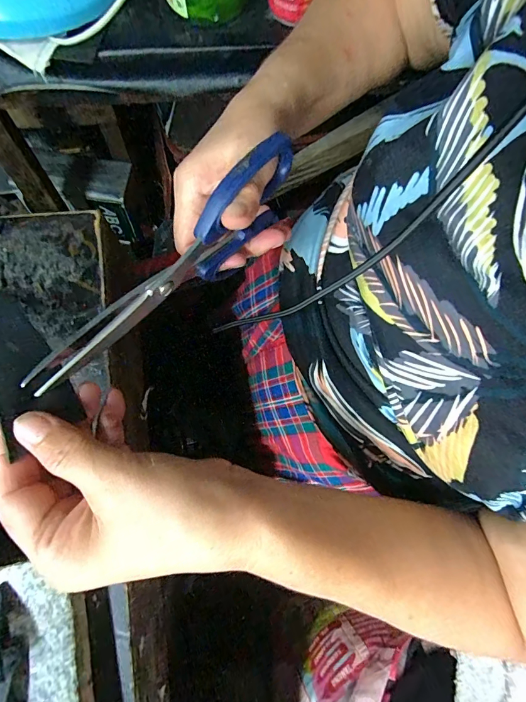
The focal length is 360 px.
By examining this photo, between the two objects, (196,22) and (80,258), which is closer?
(80,258)

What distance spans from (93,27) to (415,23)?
346 millimetres

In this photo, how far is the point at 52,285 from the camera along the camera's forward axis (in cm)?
24.7

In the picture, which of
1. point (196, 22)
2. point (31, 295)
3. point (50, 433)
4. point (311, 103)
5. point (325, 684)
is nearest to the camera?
point (50, 433)

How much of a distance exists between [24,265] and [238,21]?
411 millimetres

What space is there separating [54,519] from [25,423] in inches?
1.75

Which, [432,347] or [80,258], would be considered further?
[80,258]

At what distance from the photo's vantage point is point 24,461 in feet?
0.547

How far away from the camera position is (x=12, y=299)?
0.242 m

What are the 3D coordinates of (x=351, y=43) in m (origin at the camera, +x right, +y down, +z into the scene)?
(0.066, -0.229, 0.272)

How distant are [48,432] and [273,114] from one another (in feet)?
0.704

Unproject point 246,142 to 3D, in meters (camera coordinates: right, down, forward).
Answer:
(-0.009, -0.120, 0.210)

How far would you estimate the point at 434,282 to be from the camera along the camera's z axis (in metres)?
0.208

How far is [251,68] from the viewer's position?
17.94 inches

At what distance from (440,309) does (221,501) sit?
15.7 cm

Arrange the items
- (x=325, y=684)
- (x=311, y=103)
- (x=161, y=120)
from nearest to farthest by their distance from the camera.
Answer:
1. (x=311, y=103)
2. (x=325, y=684)
3. (x=161, y=120)

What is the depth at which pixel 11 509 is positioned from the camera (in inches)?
6.12

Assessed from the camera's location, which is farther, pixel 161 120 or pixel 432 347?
pixel 161 120

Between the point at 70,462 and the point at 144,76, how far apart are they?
47.9cm

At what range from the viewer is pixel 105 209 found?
2.587 feet

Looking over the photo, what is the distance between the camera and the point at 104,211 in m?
0.794

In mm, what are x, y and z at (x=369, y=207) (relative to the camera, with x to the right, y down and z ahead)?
(68, -91, 231)

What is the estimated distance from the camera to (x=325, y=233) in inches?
11.73
